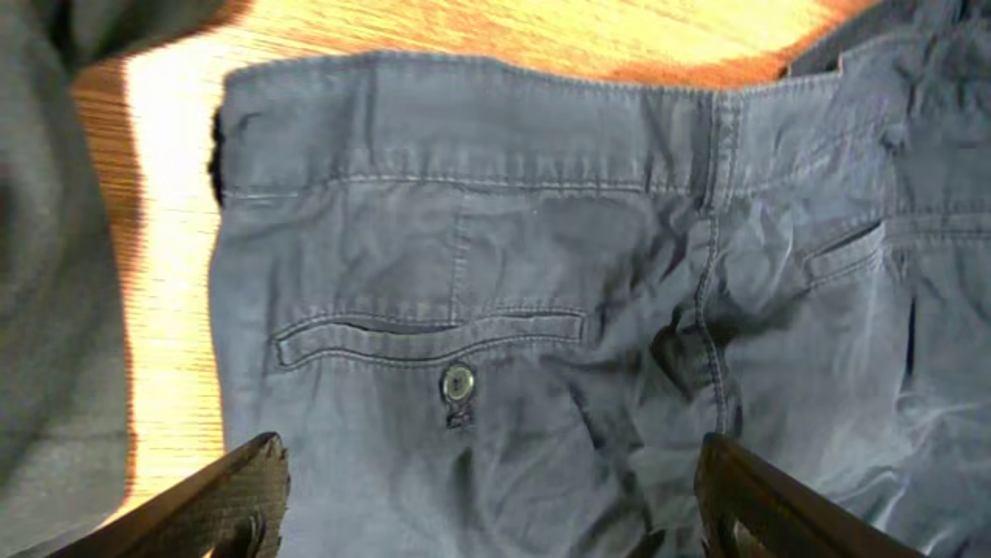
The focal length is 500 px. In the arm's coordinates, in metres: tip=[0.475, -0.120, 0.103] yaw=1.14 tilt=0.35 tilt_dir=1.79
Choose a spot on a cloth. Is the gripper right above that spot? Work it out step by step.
Cloth: at (64, 369)
Spot straight below the gripper: (416, 300)
Gap right in the image: about -0.116 m
Gap up in the image: about -0.014 m
Image right, in the arm's axes = (cos(yaw), sin(yaw)) = (cos(1.14), sin(1.14)) = (0.418, 0.909)
Image up, in the arm's axes = (-sin(yaw), cos(yaw)) = (-0.909, 0.418)
Move = gap right * image right + gap up * image up = -0.116 * (0.418, 0.909) + (-0.014) * (-0.909, 0.418) = (-0.036, -0.111) m
Goal = tip + move = (0.475, -0.120) + (-0.036, -0.111) = (0.439, -0.231) m
Distance to move = sqrt((-0.036)^2 + (-0.111)^2) = 0.117 m
Lined up (within 0.02 m)? 0.117 >= 0.02, so no
